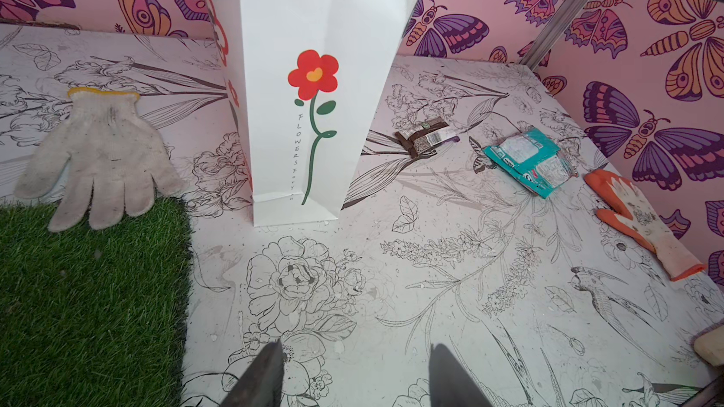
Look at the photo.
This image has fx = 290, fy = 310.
<question>After a vertical flip (top swapped with bottom), which half of the image would the white knit glove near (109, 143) be in, left or right?
Options: right | left</question>
<answer>left</answer>
<question>As the wrist camera sees it, which direction, right or left, brings the gripper toward contact with the white knit glove?
Options: right | left</question>
<answer>left</answer>
